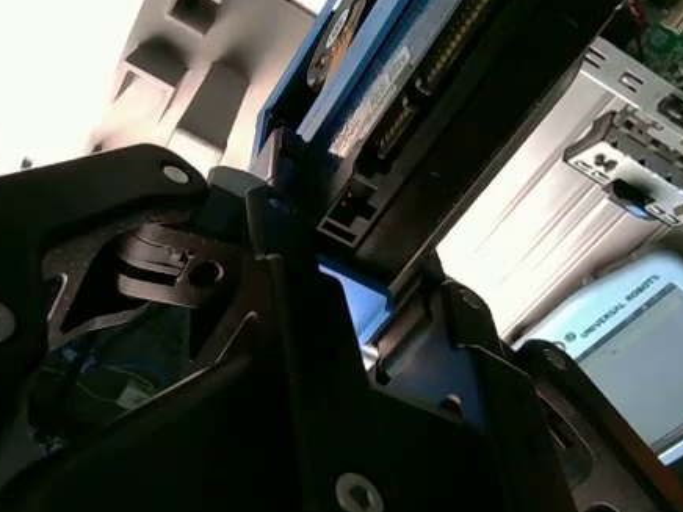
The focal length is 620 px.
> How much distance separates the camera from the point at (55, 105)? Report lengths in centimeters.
46.3
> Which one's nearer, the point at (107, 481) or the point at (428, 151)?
point at (107, 481)
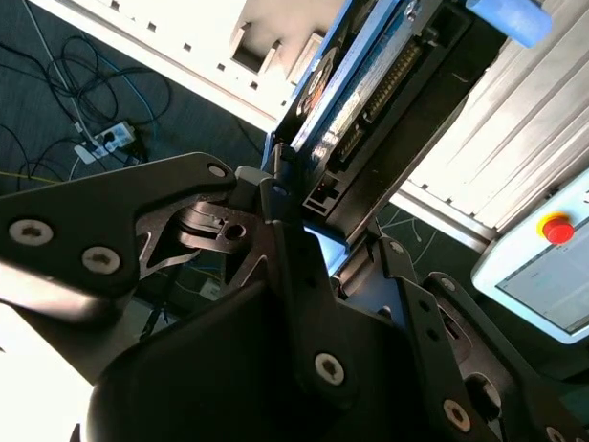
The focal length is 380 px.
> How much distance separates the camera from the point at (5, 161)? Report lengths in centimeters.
140.3
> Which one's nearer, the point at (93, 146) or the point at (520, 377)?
point at (520, 377)
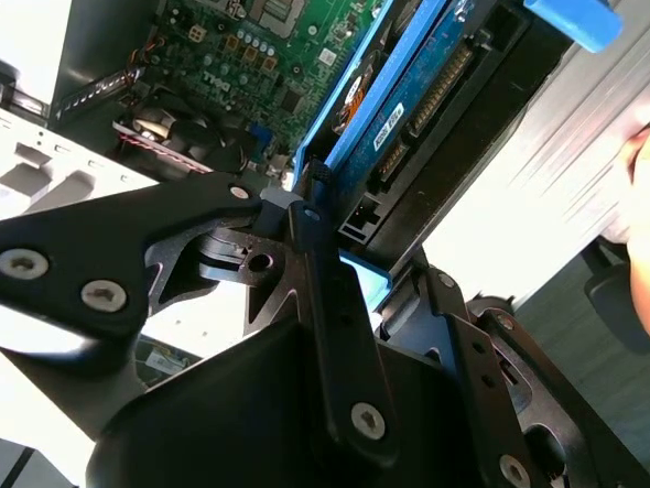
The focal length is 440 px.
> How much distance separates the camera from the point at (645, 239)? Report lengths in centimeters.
48.9
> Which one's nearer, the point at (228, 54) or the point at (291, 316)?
point at (291, 316)
